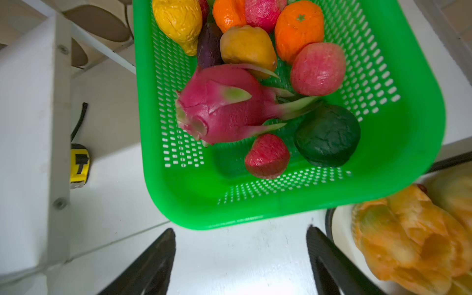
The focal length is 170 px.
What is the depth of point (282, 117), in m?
0.208
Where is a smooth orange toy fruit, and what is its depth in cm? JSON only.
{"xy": [300, 22], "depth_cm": 20.2}
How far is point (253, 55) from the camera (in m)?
0.201
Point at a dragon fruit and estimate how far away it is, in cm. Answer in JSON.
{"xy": [225, 106], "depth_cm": 16.8}
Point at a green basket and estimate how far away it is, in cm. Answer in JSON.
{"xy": [205, 193], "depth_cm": 20.0}
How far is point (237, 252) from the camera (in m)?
0.232
